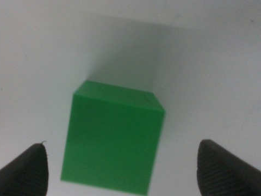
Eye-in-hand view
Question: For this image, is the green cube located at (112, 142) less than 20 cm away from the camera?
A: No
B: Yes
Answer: B

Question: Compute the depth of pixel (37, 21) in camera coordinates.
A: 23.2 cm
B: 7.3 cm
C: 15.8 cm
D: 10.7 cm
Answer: C

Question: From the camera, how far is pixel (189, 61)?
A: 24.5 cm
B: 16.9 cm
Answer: B

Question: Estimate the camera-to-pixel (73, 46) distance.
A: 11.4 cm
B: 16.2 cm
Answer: B

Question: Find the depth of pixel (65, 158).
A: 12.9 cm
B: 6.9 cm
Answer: A

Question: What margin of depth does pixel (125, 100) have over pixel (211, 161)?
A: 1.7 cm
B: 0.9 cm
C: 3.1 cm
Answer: C

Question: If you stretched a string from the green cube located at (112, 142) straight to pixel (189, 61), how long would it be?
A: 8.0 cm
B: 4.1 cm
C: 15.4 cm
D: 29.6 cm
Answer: A

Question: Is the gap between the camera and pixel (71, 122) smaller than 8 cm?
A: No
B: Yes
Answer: A

